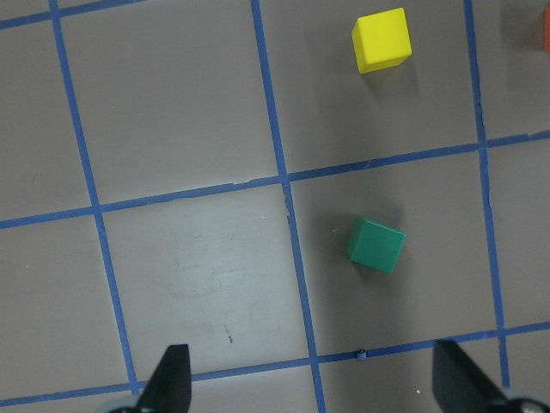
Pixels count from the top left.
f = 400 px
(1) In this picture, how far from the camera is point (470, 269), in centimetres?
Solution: 49.8 cm
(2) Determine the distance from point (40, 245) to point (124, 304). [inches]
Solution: 5.1 in
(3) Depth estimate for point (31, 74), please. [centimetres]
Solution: 48.6 cm
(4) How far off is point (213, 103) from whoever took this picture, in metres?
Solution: 0.483 m
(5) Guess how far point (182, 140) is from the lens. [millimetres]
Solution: 490 mm
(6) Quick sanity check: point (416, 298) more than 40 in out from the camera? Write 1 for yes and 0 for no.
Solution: 0
